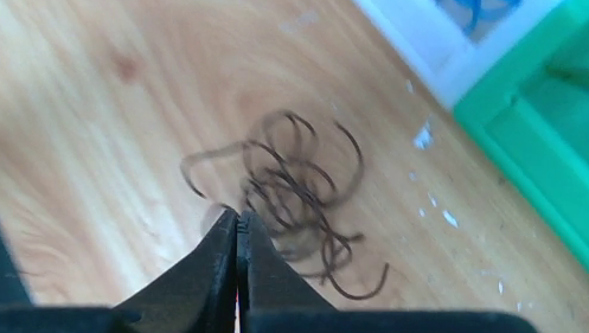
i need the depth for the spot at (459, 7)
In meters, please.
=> 0.265 meters
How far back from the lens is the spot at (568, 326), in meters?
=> 0.236 meters
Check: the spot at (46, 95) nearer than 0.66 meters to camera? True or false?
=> True
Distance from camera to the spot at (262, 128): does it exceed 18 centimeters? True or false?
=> True
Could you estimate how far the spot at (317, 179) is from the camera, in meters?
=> 0.266 meters
